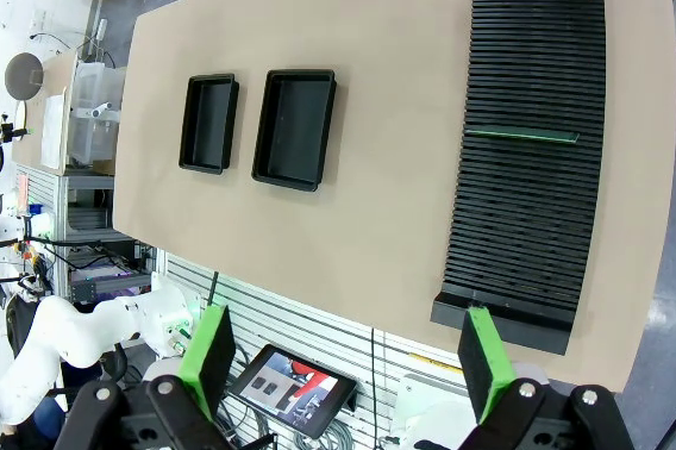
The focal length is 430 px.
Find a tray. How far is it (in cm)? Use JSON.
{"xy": [296, 111], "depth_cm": 70.1}
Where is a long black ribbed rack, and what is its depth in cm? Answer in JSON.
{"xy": [534, 111], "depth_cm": 47.1}
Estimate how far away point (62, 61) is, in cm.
169.4
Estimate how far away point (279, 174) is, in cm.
72.1
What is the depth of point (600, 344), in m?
0.439
